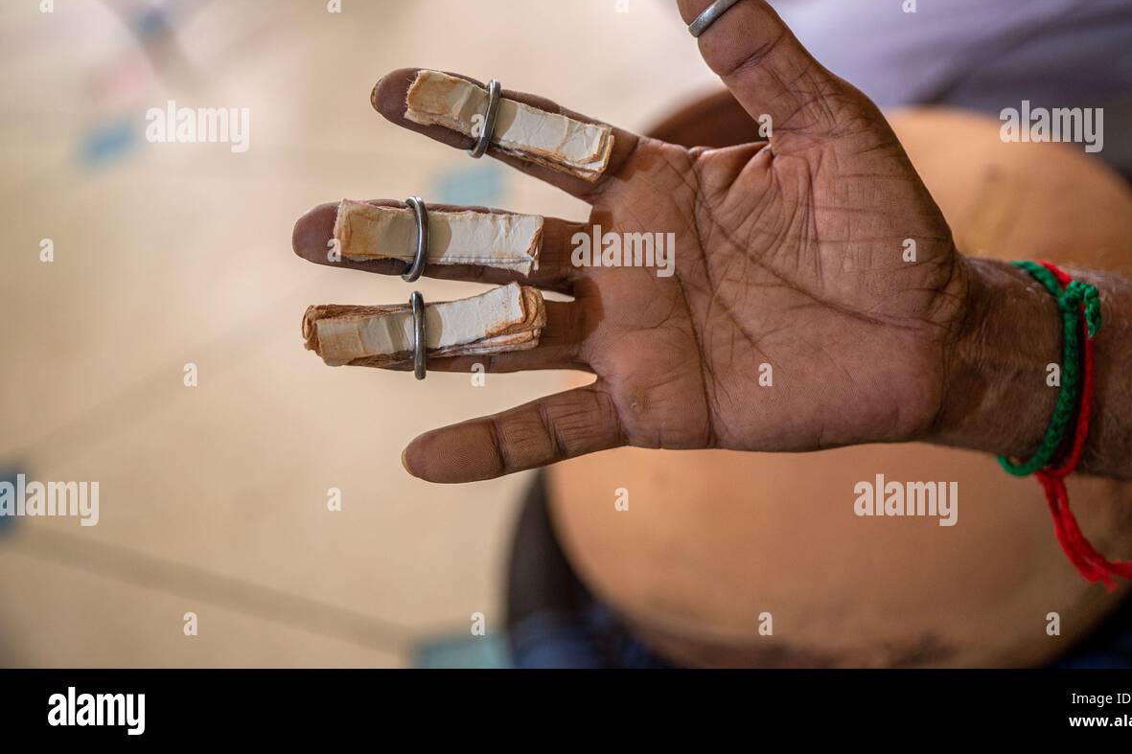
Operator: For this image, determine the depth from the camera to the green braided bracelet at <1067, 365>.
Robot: 34.9 centimeters.
